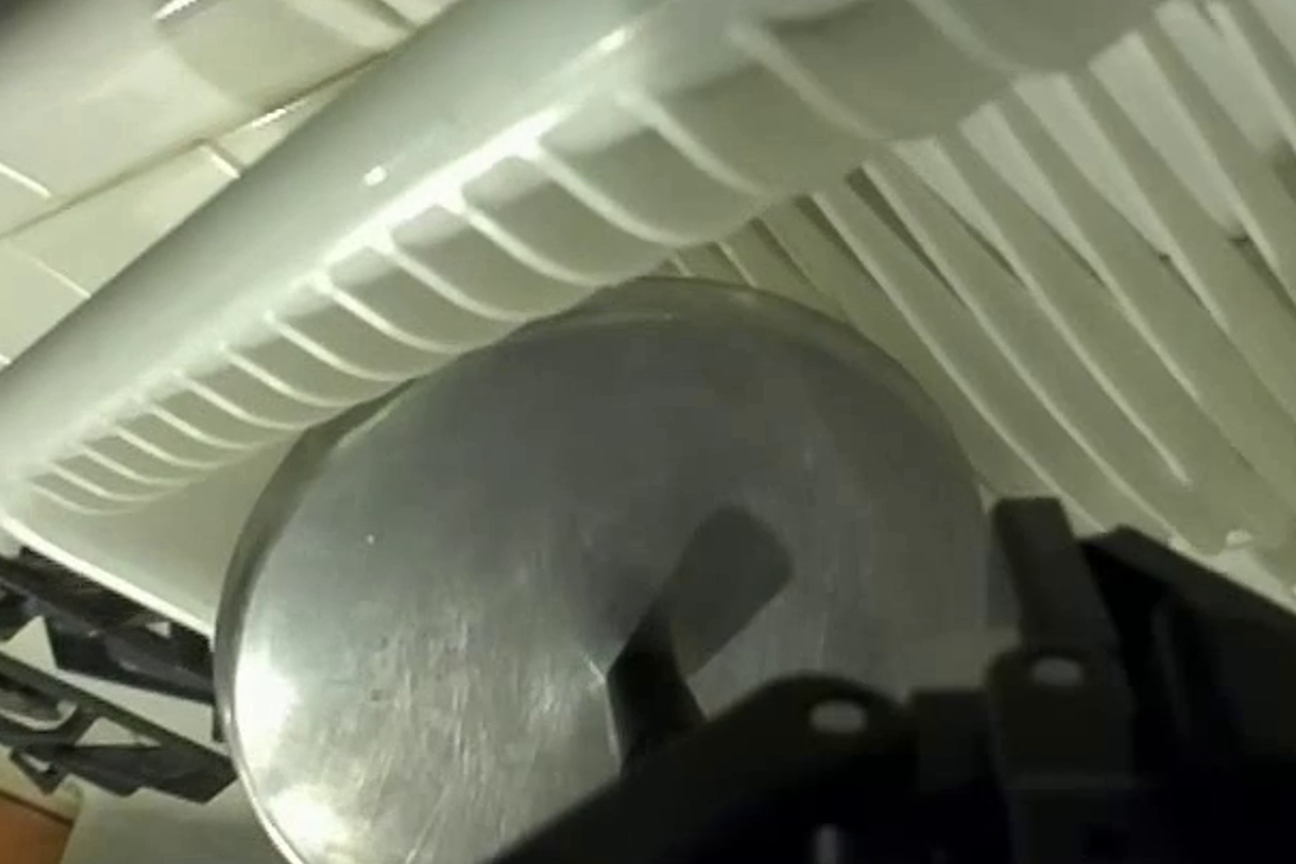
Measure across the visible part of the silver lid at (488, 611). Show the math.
True size ≈ 15.0 cm
Opposite edges: (222, 722), (943, 423)
Size in pixels = √((943 - 222)² + (722 - 423)²) = 781 px
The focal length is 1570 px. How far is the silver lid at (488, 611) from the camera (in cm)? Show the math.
Depth = focal length · true size / size in pixels = 1570 · 15.0 / 781 = 30.2 cm
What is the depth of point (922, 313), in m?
0.32
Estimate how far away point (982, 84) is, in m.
0.13
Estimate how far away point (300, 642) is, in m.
0.29
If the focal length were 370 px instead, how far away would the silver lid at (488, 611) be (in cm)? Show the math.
Depth = focal length · true size / size in pixels = 370 · 15.0 / 781 = 7.1 cm
